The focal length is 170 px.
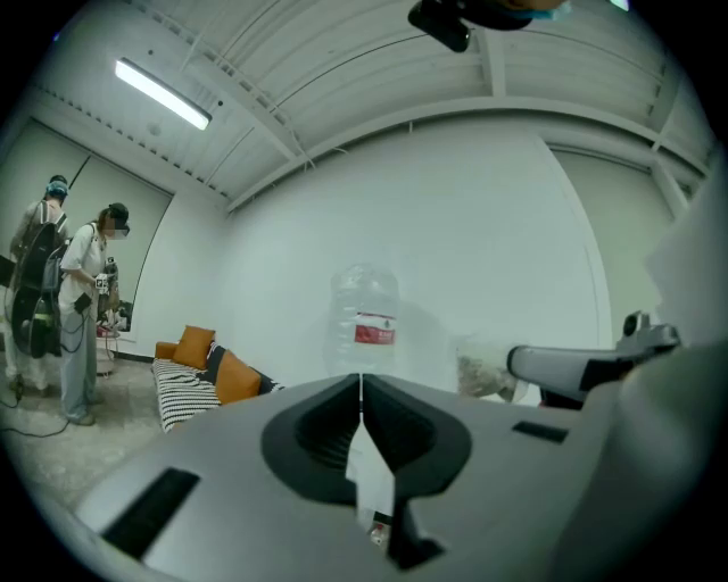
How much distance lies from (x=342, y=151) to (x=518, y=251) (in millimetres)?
1709

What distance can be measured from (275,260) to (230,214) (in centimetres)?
209.9

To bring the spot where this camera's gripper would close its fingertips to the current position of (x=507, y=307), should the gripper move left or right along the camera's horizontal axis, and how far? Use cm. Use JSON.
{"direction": "right", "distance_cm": 59.3}

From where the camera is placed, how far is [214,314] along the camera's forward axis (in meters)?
1.807

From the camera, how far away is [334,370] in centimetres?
55.7

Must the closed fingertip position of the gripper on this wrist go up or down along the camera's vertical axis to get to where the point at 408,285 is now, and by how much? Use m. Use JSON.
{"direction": "up", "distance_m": 0.074}

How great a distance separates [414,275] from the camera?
0.810 m

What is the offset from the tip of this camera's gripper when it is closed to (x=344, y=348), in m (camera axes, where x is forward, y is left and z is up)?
(0.440, 0.071, -0.140)

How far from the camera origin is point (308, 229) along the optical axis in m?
1.289

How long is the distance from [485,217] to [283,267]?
1.390 metres

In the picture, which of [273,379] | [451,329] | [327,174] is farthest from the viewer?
[327,174]

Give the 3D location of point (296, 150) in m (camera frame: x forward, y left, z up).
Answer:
(1.405, 0.682, 1.434)

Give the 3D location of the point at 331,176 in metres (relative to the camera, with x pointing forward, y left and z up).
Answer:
(1.370, 0.283, 1.026)

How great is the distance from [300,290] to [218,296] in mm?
1608

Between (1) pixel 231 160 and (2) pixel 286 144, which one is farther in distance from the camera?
(1) pixel 231 160

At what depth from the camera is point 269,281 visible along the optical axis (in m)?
1.355

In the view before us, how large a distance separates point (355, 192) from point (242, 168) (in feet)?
6.118

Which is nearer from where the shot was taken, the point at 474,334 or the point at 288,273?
the point at 474,334

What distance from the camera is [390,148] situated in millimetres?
1151

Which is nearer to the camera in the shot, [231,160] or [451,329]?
[451,329]

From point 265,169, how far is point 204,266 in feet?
5.637

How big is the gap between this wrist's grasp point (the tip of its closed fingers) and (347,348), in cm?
46.0

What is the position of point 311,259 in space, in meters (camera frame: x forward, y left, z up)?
(1.177, 0.367, 0.217)

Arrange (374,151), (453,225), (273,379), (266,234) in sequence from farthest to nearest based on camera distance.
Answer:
(266,234), (374,151), (273,379), (453,225)

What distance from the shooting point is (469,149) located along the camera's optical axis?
33.04 inches

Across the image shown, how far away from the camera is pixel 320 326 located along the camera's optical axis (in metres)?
0.993

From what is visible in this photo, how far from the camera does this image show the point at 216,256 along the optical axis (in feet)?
7.379
